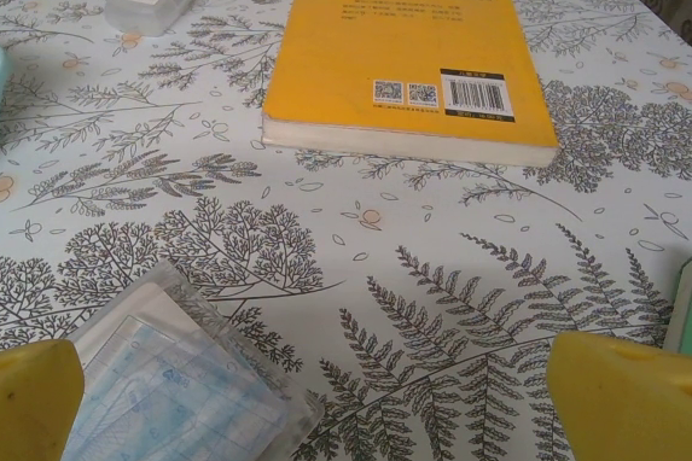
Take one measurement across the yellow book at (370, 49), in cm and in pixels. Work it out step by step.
Actual size ~ 14.1 cm
Edge pixels: (281, 43), (532, 61)
Size in the image = sqrt((532 - 281)**2 + (61 - 43)**2) = 252 px
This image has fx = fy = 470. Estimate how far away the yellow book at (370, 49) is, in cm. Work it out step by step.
Distance = focal length * actual size / size in the image = 470 * 14.1 / 252 = 26.3 cm
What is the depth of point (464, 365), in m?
0.165
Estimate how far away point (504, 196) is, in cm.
21.6
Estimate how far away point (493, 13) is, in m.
0.295
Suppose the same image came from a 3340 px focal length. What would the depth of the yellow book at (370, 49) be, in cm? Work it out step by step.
Distance = focal length * actual size / size in the image = 3340 * 14.1 / 252 = 186.9 cm
